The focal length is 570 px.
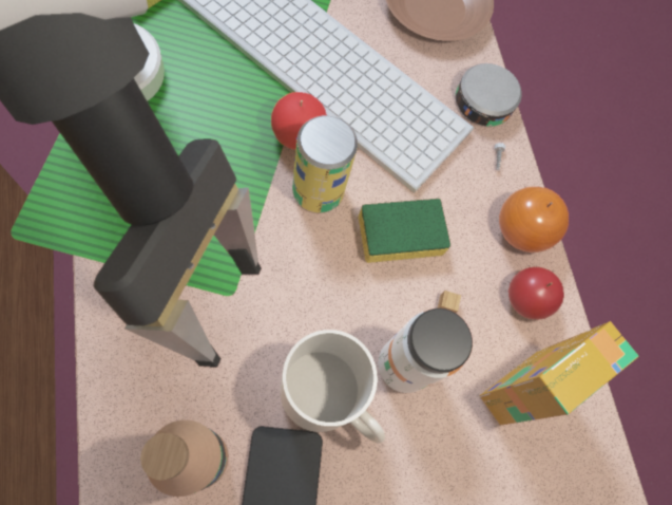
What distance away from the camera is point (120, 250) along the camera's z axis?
30.4 centimetres

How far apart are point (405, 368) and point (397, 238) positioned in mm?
182

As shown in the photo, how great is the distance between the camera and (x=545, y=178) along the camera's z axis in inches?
66.72

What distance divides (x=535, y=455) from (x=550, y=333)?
0.145 m

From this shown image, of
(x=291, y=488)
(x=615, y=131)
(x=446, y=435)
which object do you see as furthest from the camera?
(x=615, y=131)

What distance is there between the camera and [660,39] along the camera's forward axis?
1.943m

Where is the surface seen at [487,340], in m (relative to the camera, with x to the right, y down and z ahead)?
(0.182, 0.105, 0.680)

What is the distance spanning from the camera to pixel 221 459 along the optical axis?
0.495 metres

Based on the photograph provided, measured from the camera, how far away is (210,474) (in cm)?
46.3

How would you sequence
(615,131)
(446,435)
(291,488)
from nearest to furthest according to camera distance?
(291,488)
(446,435)
(615,131)

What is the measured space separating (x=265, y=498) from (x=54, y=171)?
1.492 ft

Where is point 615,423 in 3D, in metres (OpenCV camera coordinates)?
(0.327, 0.199, 0.664)

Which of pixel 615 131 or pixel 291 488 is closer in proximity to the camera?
pixel 291 488

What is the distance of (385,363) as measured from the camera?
0.612 m

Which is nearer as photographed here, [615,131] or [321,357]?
[321,357]

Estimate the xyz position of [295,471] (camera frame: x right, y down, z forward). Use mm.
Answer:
(-42, 230, 597)

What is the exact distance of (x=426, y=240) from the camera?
681 millimetres

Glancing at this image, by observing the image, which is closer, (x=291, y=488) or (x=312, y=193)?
(x=291, y=488)

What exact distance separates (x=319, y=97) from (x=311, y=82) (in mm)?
23

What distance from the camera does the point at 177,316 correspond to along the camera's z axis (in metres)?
0.317

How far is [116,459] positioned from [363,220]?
0.376 m

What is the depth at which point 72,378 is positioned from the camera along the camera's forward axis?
134.5cm

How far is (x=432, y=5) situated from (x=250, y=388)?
61.0 centimetres
